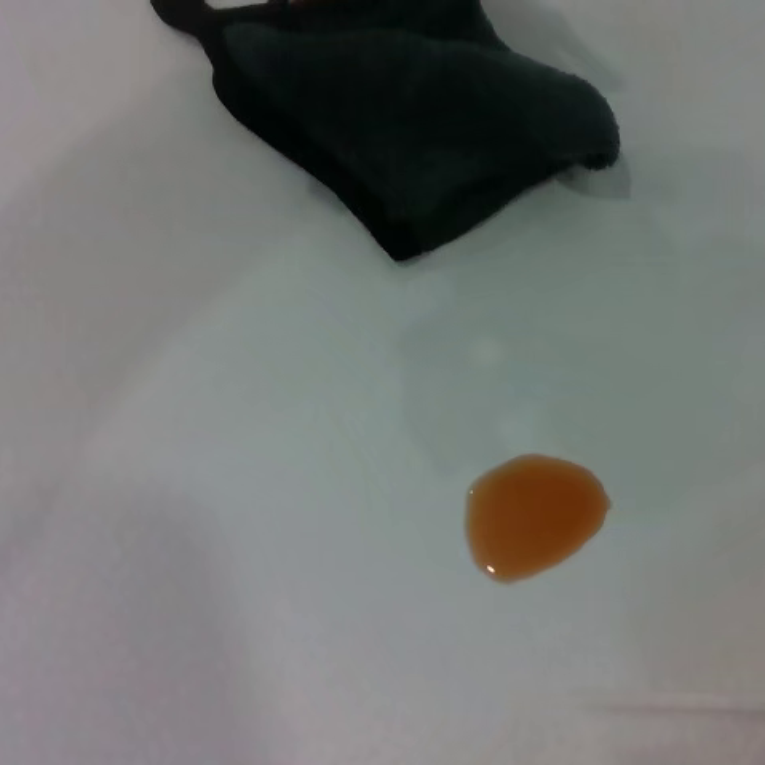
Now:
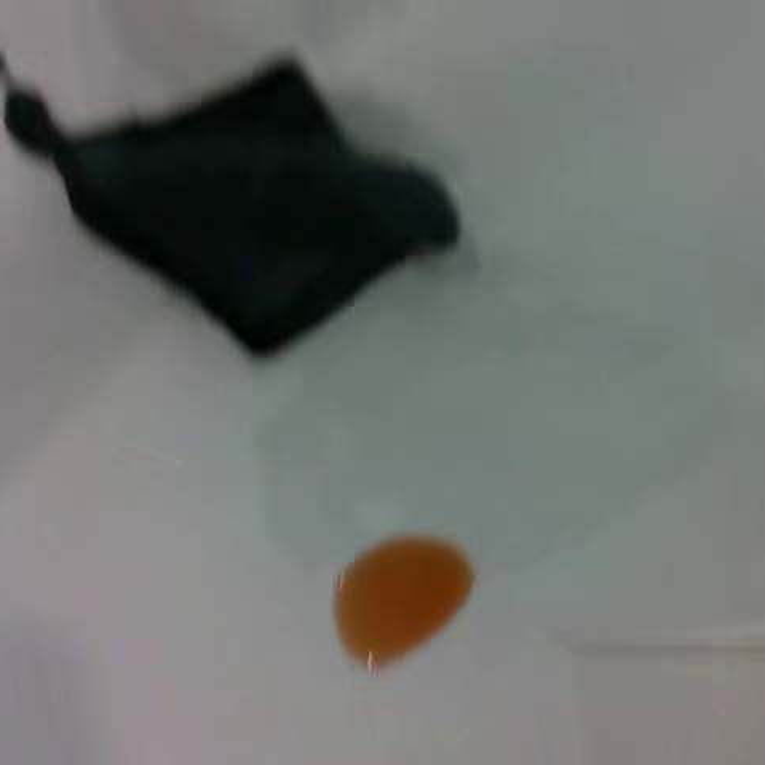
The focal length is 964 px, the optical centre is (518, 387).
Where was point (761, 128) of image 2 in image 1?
out of view
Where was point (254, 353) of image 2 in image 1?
[395, 260]
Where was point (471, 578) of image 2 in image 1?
[605, 508]
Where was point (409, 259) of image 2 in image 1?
[556, 174]
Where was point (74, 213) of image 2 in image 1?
[219, 95]
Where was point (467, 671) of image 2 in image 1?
[597, 599]
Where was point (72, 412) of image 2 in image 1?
[213, 300]
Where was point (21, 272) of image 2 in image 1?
[164, 152]
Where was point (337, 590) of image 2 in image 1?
[471, 504]
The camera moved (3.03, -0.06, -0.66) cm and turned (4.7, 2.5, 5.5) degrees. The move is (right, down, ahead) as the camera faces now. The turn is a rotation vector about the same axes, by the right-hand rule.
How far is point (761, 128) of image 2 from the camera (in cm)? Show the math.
Match in image 1: out of view, so can't triangulate
Estimated depth ≈ 35.9 cm
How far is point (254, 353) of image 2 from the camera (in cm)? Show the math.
Match in image 1: (395, 260)
Lens distortion: small
Without the rotation = (395, 260) rotated by (-4.7, -2.5, -5.5) degrees = (345, 353)
Parallax in x = 345 - 254 = 91 px
Pixels from centre = 345 - 518 = -173 px
Depth = (focal length · move right - pixels from centre · move ahead) / parallax = (964 · 3.03 - (-173) · (-0.66)) / 91 = (2920.92 - 114.18) / 91 = 2806.74 / 91 = 30.8 cm
